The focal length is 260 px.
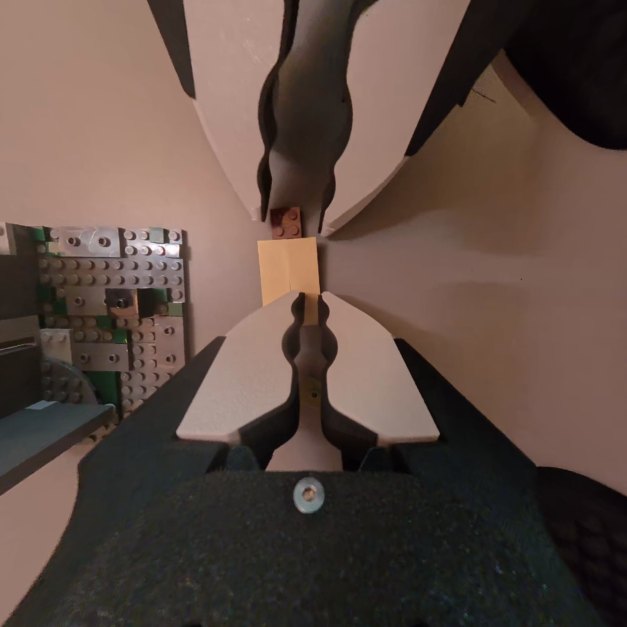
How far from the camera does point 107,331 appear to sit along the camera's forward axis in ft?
0.495

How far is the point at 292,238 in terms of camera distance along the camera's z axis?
0.144m

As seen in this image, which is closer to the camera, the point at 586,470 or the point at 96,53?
the point at 96,53

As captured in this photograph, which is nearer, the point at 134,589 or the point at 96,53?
the point at 134,589

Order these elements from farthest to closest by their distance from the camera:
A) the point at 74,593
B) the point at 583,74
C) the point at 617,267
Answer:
the point at 617,267
the point at 583,74
the point at 74,593

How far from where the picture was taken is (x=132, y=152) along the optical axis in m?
0.143

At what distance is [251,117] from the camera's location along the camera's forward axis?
0.088m

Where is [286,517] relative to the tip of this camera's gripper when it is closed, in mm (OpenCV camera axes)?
(-4, 45, -98)

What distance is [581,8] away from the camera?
117 mm

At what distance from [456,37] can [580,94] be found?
11.6cm

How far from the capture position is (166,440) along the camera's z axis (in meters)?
0.061

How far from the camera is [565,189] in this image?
0.144m

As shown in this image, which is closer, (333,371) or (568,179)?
(333,371)

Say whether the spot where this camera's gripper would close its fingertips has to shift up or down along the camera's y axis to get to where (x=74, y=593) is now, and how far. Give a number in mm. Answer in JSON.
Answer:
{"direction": "down", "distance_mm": 49}

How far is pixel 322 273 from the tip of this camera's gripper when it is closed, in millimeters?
17

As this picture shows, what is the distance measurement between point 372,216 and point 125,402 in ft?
0.587

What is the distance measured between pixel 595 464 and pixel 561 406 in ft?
0.149

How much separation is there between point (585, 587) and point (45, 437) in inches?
11.75

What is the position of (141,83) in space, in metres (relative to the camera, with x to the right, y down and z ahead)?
(-0.090, -0.121, 0.138)

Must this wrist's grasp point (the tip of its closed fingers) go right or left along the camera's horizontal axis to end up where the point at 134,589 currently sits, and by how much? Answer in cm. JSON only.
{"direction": "left", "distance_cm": 2.5}

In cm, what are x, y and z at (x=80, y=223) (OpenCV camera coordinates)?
(-13.0, -5.0, 14.7)

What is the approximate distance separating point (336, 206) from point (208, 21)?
66 mm

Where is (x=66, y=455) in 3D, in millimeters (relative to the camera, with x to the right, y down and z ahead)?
(-154, 88, 164)

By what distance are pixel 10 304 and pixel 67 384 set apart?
0.049m

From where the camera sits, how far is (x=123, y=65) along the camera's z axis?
137 millimetres

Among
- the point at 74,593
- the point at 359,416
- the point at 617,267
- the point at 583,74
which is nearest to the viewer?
the point at 74,593

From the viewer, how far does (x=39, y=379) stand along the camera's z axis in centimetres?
14.6
